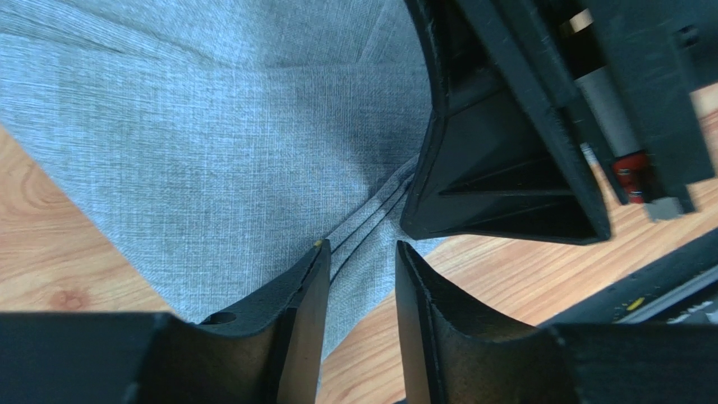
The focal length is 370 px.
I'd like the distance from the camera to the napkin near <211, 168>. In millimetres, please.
about 159 mm
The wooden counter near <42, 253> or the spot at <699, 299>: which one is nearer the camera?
the wooden counter near <42, 253>
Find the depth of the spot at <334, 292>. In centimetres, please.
about 16.6 cm
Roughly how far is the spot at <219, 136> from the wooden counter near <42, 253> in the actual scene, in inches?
about 3.5 in
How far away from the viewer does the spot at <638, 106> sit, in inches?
about 2.9 in
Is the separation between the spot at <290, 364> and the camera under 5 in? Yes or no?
yes
